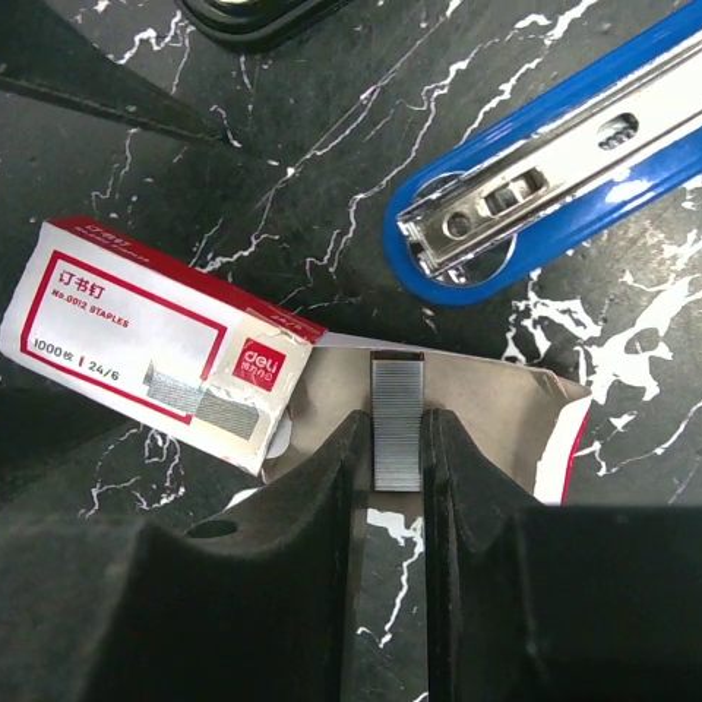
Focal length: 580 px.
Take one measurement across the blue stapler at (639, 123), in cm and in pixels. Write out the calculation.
True span ≈ 3.4 cm
Edges: (601, 58), (675, 186)
Apparent span = √((675 - 601)² + (186 - 58)²) = 148 px
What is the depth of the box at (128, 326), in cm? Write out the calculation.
True span ≈ 6.7 cm
Edges: (22, 277), (287, 400)
Apparent span = √((287 - 22)² + (400 - 277)²) = 292 px
Distance = focal length · true span / apparent span = 580 · 6.7 / 292 = 13.3 cm
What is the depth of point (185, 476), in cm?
19.1
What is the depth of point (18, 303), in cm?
13.2
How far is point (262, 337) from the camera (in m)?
0.134
